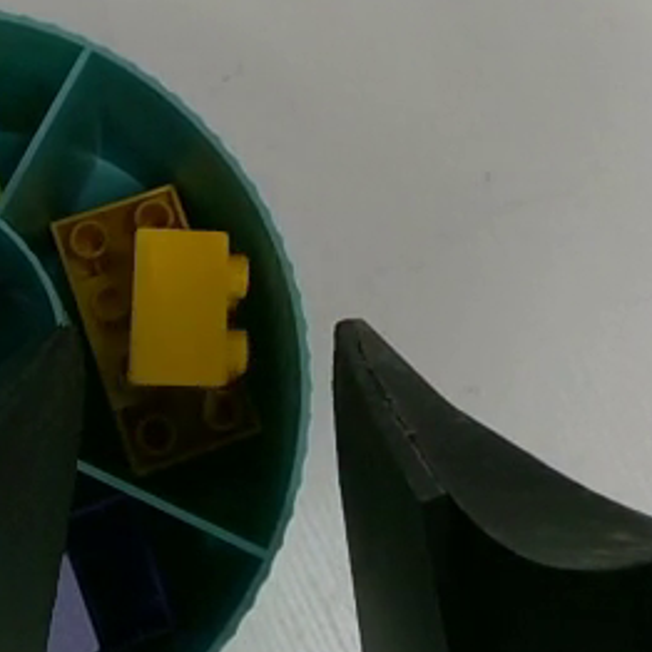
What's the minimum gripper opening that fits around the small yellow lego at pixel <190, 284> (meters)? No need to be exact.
0.02
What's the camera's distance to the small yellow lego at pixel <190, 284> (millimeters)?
198
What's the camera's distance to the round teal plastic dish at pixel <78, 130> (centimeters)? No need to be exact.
21
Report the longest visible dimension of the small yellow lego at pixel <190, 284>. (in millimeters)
31
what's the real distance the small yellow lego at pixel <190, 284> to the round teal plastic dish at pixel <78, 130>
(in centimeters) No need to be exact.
4
